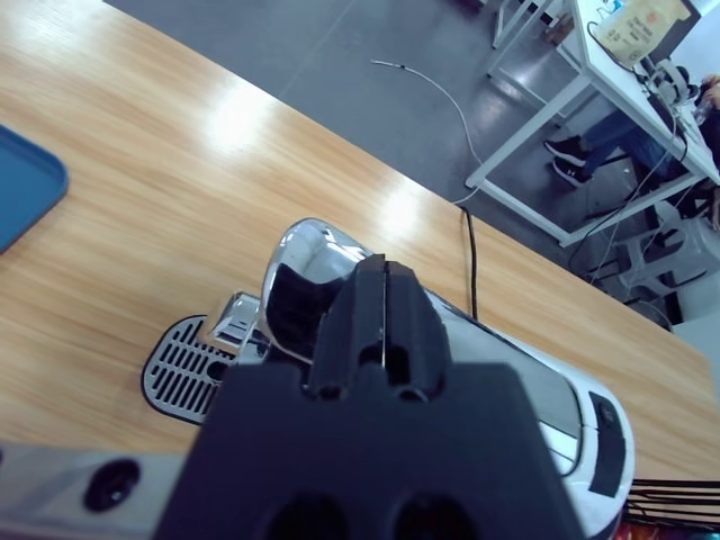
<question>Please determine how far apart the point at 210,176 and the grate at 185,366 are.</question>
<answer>roughly 8.2 inches</answer>
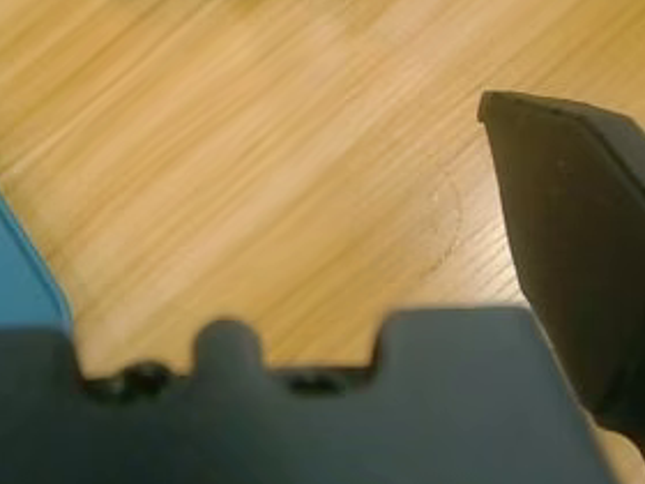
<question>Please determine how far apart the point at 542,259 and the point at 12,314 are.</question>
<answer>roughly 9.2 inches</answer>
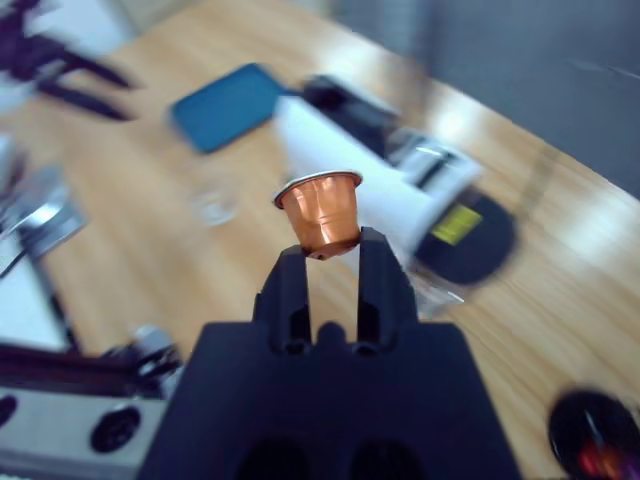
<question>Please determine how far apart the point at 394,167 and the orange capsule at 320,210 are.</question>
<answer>roughly 6.7 inches</answer>
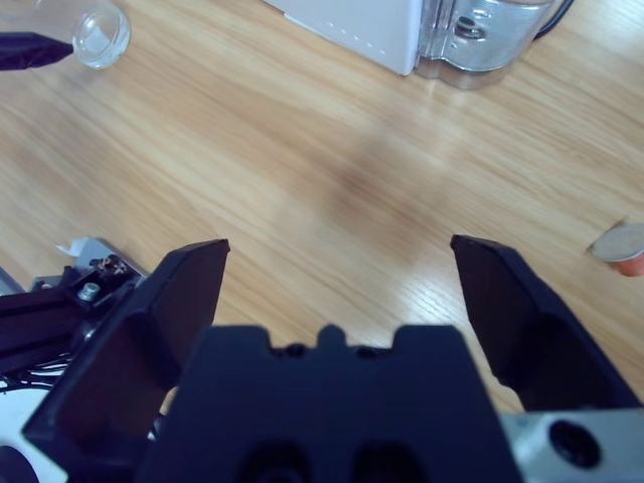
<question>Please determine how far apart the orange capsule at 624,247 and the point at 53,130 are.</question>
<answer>roughly 20.9 inches</answer>
